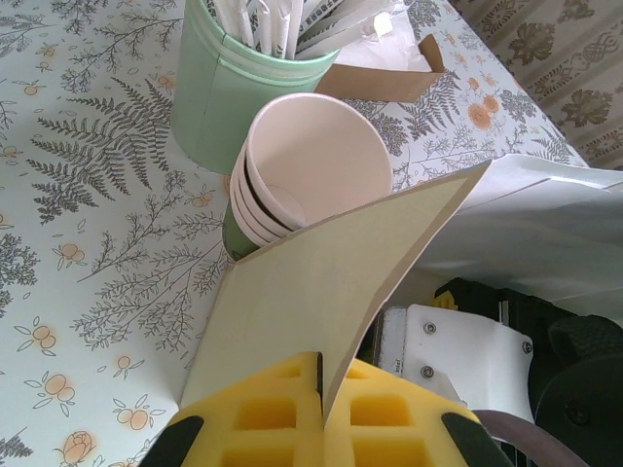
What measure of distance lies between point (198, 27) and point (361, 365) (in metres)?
0.222

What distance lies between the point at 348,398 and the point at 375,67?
0.405 meters

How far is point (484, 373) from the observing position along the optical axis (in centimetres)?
17.0

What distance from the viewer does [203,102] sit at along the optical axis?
272 mm

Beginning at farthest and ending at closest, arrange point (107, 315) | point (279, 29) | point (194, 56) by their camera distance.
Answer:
point (107, 315)
point (194, 56)
point (279, 29)

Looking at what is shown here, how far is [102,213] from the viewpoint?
304mm

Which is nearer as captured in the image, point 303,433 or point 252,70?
point 303,433

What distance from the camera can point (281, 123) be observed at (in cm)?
22.9

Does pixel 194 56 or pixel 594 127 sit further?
pixel 594 127

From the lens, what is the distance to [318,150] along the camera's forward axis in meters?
0.257

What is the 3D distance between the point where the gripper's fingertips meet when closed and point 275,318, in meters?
0.052

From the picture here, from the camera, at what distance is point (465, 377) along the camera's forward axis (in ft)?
0.559

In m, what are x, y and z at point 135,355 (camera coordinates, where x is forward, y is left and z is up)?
(0.284, 0.135, -0.092)

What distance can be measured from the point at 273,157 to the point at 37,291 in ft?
0.645

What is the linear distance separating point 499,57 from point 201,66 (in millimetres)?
613

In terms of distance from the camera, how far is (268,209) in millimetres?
204

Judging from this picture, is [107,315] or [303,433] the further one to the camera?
[107,315]

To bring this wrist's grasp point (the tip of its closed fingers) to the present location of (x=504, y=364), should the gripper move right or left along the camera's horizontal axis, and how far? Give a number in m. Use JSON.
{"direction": "right", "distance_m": 0.085}

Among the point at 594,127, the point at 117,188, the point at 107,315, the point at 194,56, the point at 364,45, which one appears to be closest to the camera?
the point at 194,56

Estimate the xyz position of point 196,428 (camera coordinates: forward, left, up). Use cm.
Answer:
(6.1, 1.9, -3.1)

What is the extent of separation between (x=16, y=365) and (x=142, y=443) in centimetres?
10.1

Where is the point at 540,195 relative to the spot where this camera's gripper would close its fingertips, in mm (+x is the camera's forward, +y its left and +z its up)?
(33, -74, 47)

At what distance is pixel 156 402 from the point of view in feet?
0.920

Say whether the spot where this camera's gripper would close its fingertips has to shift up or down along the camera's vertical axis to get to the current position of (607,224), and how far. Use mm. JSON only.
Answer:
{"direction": "up", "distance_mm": 38}

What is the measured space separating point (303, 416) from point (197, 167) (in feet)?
1.038

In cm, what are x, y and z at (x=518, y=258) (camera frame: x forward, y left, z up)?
(18.7, -10.1, -1.2)

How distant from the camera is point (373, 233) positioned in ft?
0.343
